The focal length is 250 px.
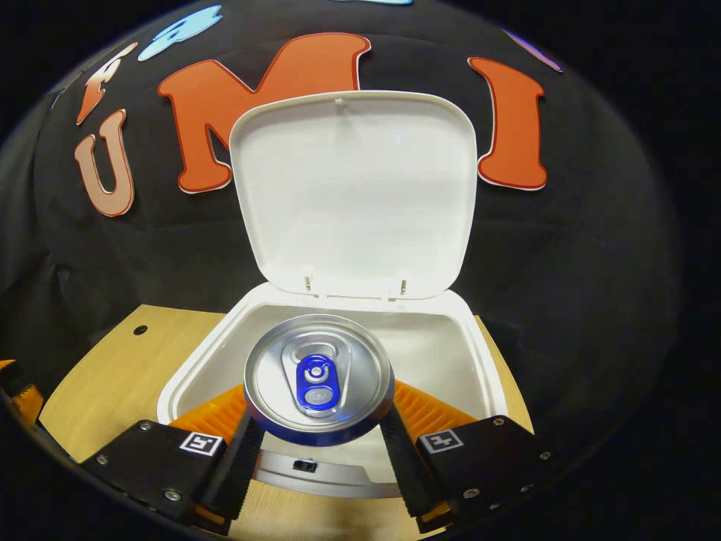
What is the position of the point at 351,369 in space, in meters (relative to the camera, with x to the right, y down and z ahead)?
(-0.002, 0.041, 0.081)

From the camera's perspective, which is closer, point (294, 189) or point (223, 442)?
point (223, 442)

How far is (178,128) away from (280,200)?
303mm

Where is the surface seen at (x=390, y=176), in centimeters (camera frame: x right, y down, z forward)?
(2.4, -7.6, 16.0)

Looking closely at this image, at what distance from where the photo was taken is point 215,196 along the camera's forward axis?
1.071 ft

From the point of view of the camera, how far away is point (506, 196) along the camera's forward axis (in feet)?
1.104

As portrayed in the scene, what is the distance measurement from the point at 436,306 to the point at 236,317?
7.36 inches

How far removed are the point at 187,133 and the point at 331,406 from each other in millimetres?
433

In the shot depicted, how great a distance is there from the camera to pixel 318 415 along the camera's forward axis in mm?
66

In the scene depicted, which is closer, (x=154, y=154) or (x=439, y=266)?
(x=439, y=266)

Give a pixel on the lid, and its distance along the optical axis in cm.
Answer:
(354, 188), 16.8 cm

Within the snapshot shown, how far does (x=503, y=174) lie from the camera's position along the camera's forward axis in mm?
310

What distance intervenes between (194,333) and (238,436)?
49.2cm

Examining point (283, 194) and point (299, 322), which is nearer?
point (299, 322)

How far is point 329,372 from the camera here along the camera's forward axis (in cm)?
7.7

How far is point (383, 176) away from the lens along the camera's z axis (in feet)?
0.526

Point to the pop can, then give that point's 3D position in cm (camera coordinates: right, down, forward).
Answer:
(318, 376), at (-1.3, 4.2, 7.5)

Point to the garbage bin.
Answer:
(475, 352)

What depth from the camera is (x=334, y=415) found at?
6.7 cm

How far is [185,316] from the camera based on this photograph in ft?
1.560
